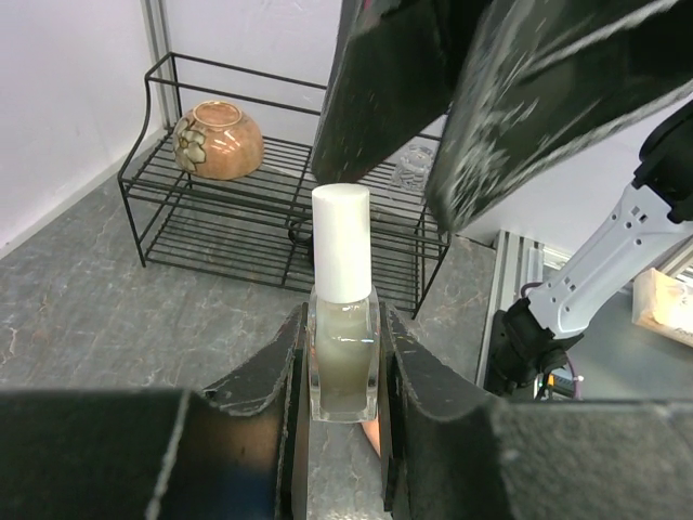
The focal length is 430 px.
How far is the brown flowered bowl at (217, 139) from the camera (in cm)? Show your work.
True size ~ 11.9 cm
Opposite edges: (173, 140), (262, 140)
Size in the image = 262 - 173 = 89 px
Distance from the camera = focal length * true size / size in the image = 430 * 11.9 / 89 = 57.5 cm
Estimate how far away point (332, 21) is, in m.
0.681
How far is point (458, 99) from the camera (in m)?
0.095
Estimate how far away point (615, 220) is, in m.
0.417
